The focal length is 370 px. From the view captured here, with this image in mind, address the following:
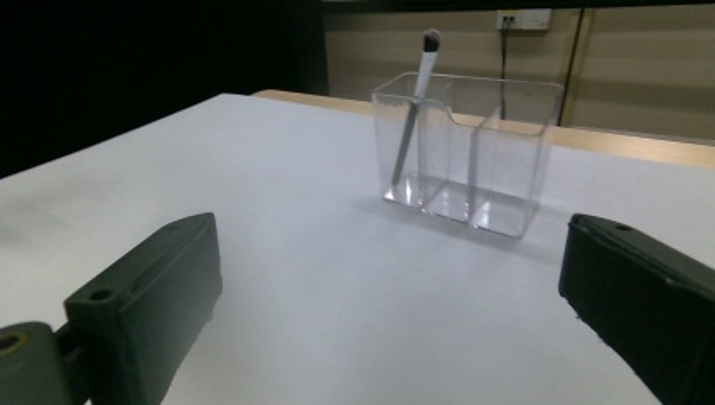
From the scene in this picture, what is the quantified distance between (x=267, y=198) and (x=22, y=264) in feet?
0.698

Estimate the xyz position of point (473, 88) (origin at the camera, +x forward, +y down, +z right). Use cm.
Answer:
(29.7, -9.2, 9.4)

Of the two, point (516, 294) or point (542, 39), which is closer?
point (516, 294)

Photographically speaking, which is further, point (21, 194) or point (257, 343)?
point (21, 194)

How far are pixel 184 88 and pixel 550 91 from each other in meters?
1.060

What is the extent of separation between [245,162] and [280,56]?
101.4cm

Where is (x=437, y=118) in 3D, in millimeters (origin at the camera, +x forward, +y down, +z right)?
(262, -59, 58)

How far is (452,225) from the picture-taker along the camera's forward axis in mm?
298

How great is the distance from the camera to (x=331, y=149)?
1.441ft

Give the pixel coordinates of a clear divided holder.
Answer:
[467,152]

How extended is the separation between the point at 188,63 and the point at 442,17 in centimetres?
96.6

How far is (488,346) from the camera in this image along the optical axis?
0.205 meters

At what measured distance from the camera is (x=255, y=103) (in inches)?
24.42

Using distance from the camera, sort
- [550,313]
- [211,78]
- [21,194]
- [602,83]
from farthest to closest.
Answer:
1. [602,83]
2. [211,78]
3. [21,194]
4. [550,313]

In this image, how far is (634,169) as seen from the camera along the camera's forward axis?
0.337m

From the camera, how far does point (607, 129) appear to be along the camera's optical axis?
1333 mm

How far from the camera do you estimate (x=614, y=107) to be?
4.225ft

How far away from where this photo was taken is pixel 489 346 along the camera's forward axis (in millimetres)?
205
